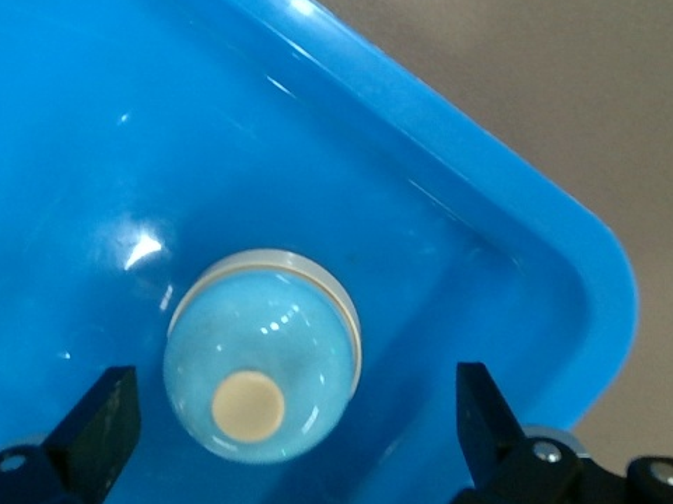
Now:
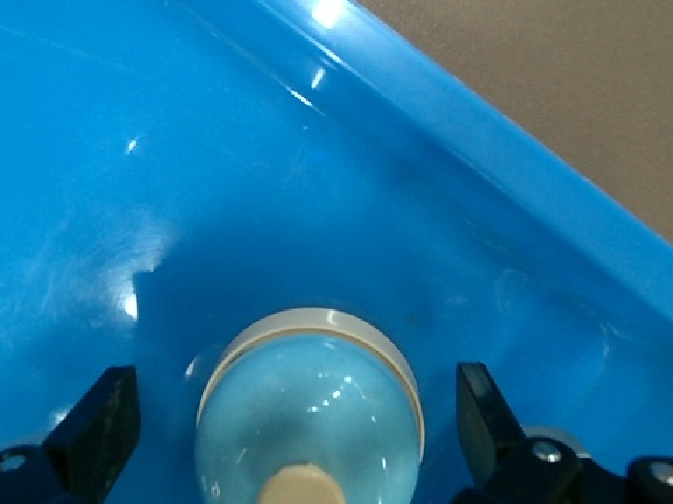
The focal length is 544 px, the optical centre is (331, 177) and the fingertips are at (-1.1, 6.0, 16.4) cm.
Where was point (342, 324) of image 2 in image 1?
[293, 263]
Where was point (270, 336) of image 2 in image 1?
[233, 270]
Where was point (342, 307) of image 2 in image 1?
[293, 249]
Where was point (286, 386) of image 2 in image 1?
[241, 311]
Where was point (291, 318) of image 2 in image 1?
[252, 256]
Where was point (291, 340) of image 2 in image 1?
[249, 275]
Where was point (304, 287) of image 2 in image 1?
[264, 232]
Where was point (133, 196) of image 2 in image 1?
[120, 156]
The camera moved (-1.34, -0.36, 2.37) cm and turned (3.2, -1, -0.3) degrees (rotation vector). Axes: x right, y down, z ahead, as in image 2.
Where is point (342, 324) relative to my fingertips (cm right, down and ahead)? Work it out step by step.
In image 1: (293, 263)
Lens distortion: small
Corrected for the turn = (293, 263) rotated by (-3.2, 1, 0.3) degrees = (302, 294)
Parallax in x = 302 - 342 = -40 px
Pixels from centre = 302 - 331 = -29 px
Depth = (focal length * move right - pixels from centre * move ahead) / parallax = (544 * (-1.34) - (-29) * 2.37) / (-40) = (-728.96 - (-68.73)) / (-40) = -660.23 / (-40) = 16.5 cm
Right of the camera = (x - centre x) * depth / focal length = (342 - 331) * 16.5 / 544 = 0.3 cm
Down from the camera = (y - centre y) * depth / focal length = (324 - 177) * 16.5 / 544 = 4.5 cm
From the fingertips = (right, down, depth) - fingertips = (0.3, 4.5, 16.5) - (-1.1, 6.0, 16.4) = (1.4, -1.5, 0.1) cm
Between the fingers? maybe
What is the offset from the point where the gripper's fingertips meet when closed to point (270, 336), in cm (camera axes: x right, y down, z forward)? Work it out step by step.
In image 1: (233, 270)
Lens distortion: small
Corrected for the turn = (233, 270) rotated by (-3.2, 1, 0.3) degrees = (241, 301)
Parallax in y = 301 - 336 = -35 px
Pixels from centre = 301 - 177 = 124 px
Depth = (focal length * move down - pixels from centre * move ahead) / parallax = (544 * (-0.36) - 124 * 2.37) / (-35) = (-195.84 - 293.88) / (-35) = -489.72 / (-35) = 14.0 cm
Right of the camera = (x - centre x) * depth / focal length = (270 - 331) * 14.0 / 544 = -1.6 cm
Down from the camera = (y - centre y) * depth / focal length = (336 - 177) * 14.0 / 544 = 4.1 cm
From the fingertips = (right, down, depth) - fingertips = (-1.6, 4.1, 14.0) - (-1.1, 6.0, 16.4) = (-0.5, -1.9, -2.4) cm
Between the fingers? no
